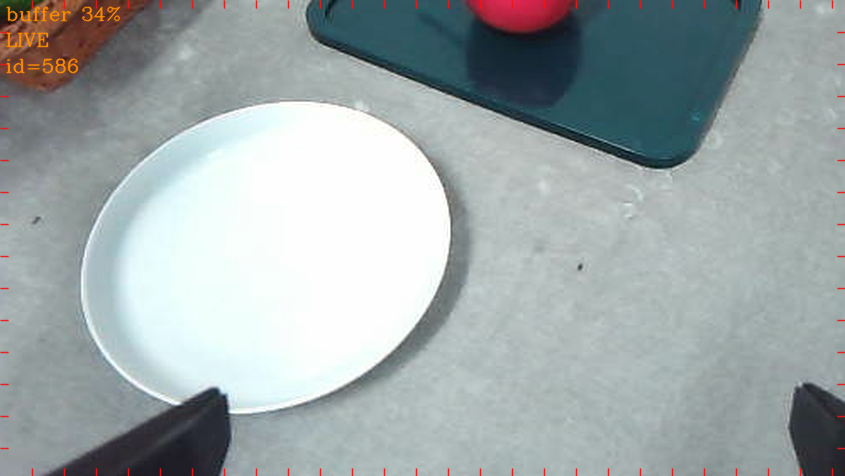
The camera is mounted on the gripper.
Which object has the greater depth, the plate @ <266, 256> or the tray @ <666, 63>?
the tray

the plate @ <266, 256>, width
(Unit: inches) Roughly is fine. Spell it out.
seven inches

